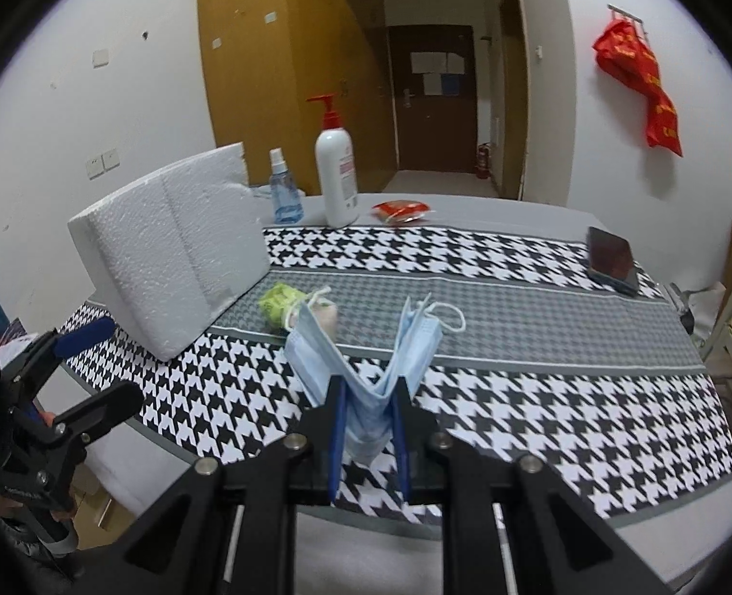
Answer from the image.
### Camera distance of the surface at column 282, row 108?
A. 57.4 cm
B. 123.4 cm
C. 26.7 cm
B

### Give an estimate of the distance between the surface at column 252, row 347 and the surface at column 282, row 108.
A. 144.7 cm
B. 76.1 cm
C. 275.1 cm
A

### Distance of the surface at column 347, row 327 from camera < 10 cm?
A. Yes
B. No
B

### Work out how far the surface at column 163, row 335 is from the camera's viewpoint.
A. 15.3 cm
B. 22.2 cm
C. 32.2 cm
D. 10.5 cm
B

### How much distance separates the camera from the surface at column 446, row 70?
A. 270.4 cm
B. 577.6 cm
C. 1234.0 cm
A

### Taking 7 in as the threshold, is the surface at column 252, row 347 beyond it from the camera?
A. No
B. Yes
B

